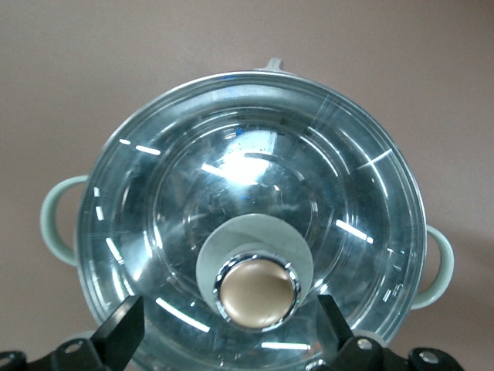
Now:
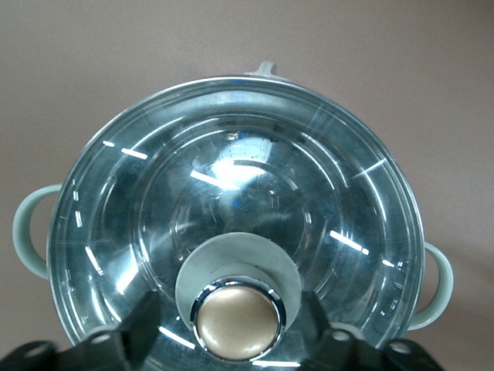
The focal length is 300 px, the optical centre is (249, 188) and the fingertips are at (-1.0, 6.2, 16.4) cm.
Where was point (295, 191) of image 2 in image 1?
[302, 181]
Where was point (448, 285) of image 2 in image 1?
[449, 267]
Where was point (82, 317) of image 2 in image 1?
[106, 302]
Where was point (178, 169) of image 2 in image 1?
[190, 163]
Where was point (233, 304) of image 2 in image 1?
[253, 277]
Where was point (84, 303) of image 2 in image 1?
[107, 289]
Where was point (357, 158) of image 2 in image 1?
[363, 148]
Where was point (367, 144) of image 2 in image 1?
[371, 133]
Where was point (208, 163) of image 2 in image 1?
[218, 156]
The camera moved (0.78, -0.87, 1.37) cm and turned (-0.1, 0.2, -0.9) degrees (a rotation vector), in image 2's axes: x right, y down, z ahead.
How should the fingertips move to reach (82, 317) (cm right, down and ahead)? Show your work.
In image 1: (106, 302)
Lens distortion: small
Corrected for the turn = (106, 302) rotated by (0.1, -0.2, 0.9) degrees = (103, 299)
Shift in x = 103 - 82 = 21 px
Pixels from centre = 103 - 249 = -146 px
Depth = (focal length × move right - pixels from centre × move ahead) / shift = (300 × 0.78 - (-146) × 1.37) / 21 = (234 - (-200.02)) / 21 = 434.02 / 21 = 20.7 cm
Right of the camera = (x - centre x) × depth / focal length = (82 - 249) × 20.7 / 300 = -11.5 cm
Down from the camera = (y - centre y) × depth / focal length = (317 - 188) × 20.7 / 300 = 8.9 cm
Offset = (right, down, depth) - fingertips = (-11.5, 8.9, 20.7) - (-1.0, 6.2, 16.4) = (-10.5, 2.7, 4.3) cm
Between the fingers? no
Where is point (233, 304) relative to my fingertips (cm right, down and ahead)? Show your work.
In image 1: (253, 277)
Lens distortion: small
Corrected for the turn = (253, 277) rotated by (0.1, -0.2, 0.9) degrees = (251, 276)
Shift in y = 276 - 304 = -28 px
Pixels from centre = 276 - 188 = 88 px
Depth = (focal length × move down - pixels from centre × move ahead) / shift = (300 × (-0.87) - 88 × 1.37) / (-28) = (-261 - 120.56) / (-28) = -381.56 / (-28) = 13.6 cm
Right of the camera = (x - centre x) × depth / focal length = (233 - 249) × 13.6 / 300 = -0.7 cm
Down from the camera = (y - centre y) × depth / focal length = (304 - 188) × 13.6 / 300 = 5.3 cm
Offset = (right, down, depth) - fingertips = (-0.7, 5.3, 13.6) - (-1.0, 6.2, 16.4) = (0.3, -0.9, -2.8) cm
Between the fingers? maybe
